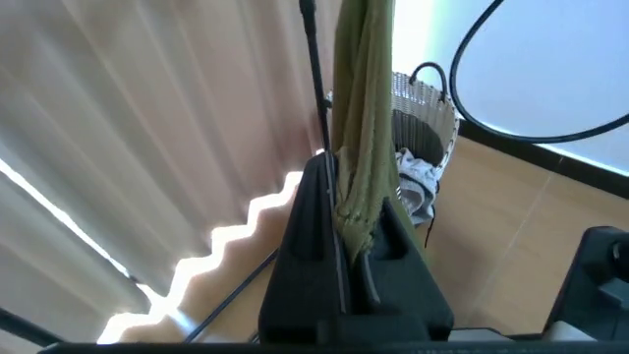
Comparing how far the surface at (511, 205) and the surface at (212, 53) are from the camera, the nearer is the surface at (212, 53).
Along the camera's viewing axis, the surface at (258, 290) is 1035 mm out.
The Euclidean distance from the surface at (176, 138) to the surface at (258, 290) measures 544 mm.
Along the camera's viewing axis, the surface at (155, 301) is 1014 mm out.
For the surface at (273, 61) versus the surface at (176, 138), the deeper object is the surface at (273, 61).
